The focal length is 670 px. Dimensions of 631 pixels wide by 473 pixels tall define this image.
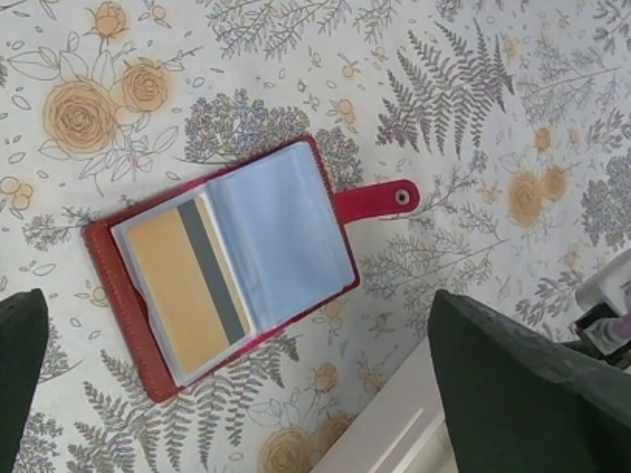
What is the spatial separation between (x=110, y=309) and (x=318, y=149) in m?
0.168

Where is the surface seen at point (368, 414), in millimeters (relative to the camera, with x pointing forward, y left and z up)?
(437, -33, -115)

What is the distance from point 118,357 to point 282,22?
0.225 meters

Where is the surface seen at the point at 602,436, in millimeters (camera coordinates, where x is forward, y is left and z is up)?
(83, -34, -24)

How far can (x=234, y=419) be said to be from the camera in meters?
0.392

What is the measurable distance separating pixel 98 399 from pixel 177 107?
6.49 inches

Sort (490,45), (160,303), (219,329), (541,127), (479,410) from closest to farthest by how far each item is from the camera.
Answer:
(479,410), (160,303), (219,329), (490,45), (541,127)

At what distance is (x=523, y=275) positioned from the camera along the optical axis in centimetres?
55.5

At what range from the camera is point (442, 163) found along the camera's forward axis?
0.500 meters

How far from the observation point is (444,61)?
1.647 feet

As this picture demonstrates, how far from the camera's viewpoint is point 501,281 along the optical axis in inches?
21.22

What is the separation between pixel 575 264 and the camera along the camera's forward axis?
59.8 cm

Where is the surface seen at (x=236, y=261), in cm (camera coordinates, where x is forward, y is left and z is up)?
(38.4, 4.6, -1.4)

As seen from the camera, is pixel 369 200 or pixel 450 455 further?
pixel 450 455

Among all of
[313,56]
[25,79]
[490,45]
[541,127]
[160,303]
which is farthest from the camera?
[541,127]

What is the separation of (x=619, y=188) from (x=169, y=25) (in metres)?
0.459

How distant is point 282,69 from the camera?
41.4 cm

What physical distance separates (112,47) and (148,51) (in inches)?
0.81

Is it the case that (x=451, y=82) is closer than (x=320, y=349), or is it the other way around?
(x=320, y=349)

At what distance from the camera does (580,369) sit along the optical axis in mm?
102

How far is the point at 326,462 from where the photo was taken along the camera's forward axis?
416 mm

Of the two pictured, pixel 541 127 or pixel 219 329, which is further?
pixel 541 127

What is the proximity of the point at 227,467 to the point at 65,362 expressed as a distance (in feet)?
0.387
